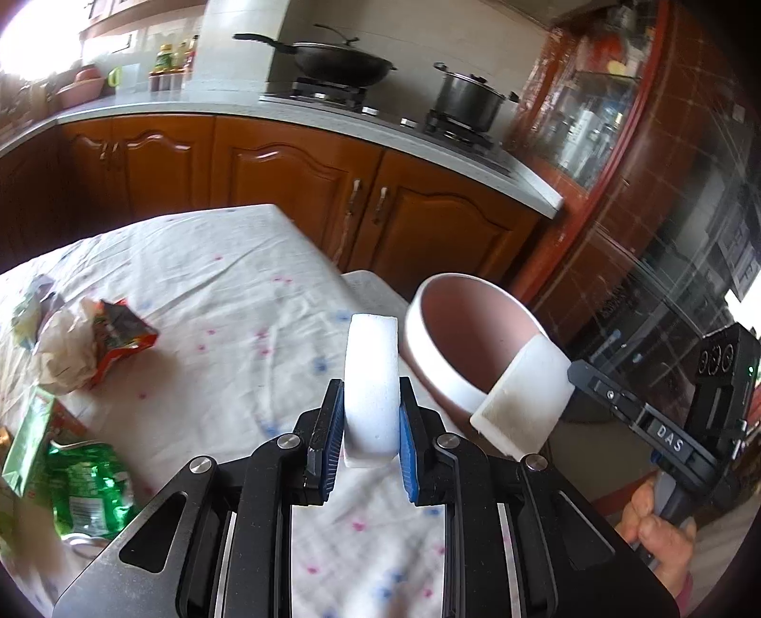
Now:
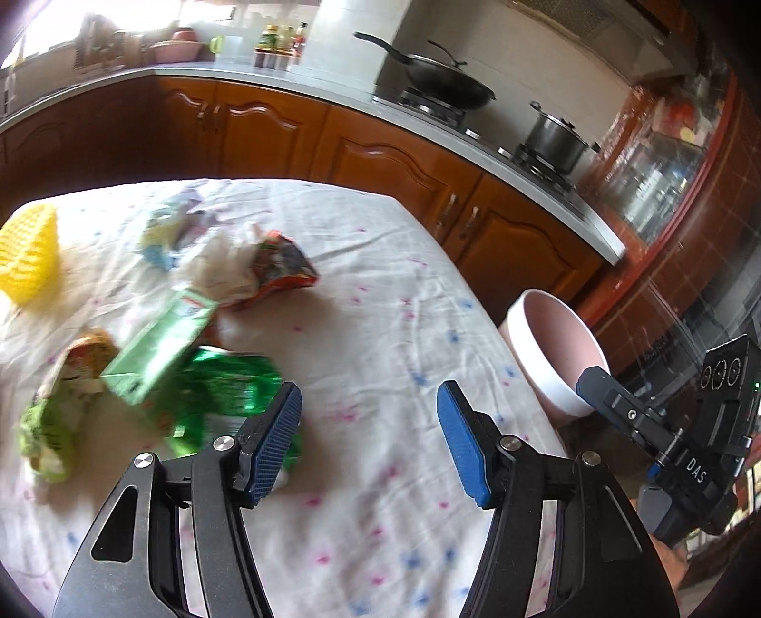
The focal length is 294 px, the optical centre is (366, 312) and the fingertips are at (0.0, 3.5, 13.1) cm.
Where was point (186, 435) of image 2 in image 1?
[60, 518]
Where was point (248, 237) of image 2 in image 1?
[81, 315]
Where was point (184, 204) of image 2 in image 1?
[36, 292]
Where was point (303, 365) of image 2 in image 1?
[148, 436]
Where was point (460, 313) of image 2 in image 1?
[332, 332]
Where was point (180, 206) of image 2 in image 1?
[32, 296]
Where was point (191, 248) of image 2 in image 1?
[38, 342]
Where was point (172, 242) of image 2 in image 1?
[34, 333]
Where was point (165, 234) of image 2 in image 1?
[26, 328]
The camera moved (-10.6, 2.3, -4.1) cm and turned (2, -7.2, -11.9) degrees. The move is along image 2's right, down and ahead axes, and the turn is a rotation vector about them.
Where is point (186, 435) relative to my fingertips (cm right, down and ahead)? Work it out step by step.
Match in image 1: (60, 518)
Lens distortion: too large to triangulate
Estimated depth ≈ 12.4 cm
Right of the camera ≈ -9.5 cm
Down from the camera ≈ 6.5 cm
From the fingertips = (right, down, depth) − fingertips = (-9.5, 6.5, 12.4) − (0.0, 3.5, 13.1) = (-9.5, 3.0, -0.7) cm
Is that point where the fingertips would close? no
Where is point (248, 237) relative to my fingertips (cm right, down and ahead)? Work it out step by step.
Match in image 1: (81, 315)
Lens distortion: too large to triangulate
Estimated depth ≈ 21.5 cm
Right of the camera ≈ -9.3 cm
Down from the camera ≈ -5.9 cm
From the fingertips = (right, down, depth) − fingertips = (-9.3, -5.9, 21.5) − (0.0, 3.5, 13.1) = (-9.3, -9.4, 8.4) cm
Is that point where the fingertips would close? no
